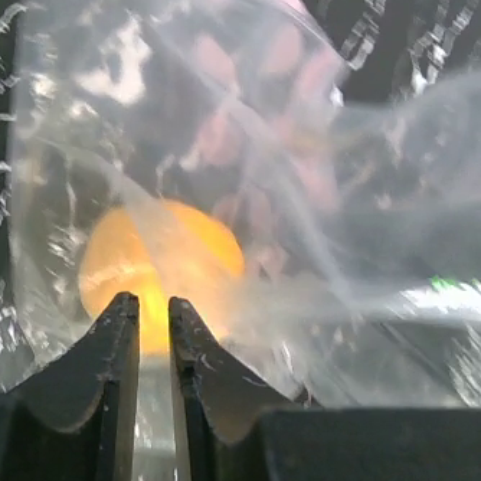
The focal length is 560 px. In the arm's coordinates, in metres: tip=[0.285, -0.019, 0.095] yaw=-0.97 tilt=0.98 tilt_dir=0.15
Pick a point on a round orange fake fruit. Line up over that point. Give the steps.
Round orange fake fruit: at (205, 258)
Spot straight below the gripper: (38, 281)
Gap right in the image ≈ 0.076 m
Gap up in the image ≈ 0.008 m
Image right, in the arm's axes = (cos(yaw), sin(yaw)) = (cos(-0.97), sin(-0.97)) = (0.565, -0.825)
Image up, in the arm's axes = (-sin(yaw), cos(yaw)) = (0.825, 0.565)
Move = gap right × image right + gap up × image up = 0.076 × (0.565, -0.825) + 0.008 × (0.825, 0.565) = (0.050, -0.058) m
Target = tip + move = (0.285, -0.019) + (0.050, -0.058) = (0.335, -0.077) m
Distance to move = √(0.050² + (-0.058)²) = 0.077 m
Lined up before the move (within 0.02 m)? 0.077 ≥ 0.02, so no
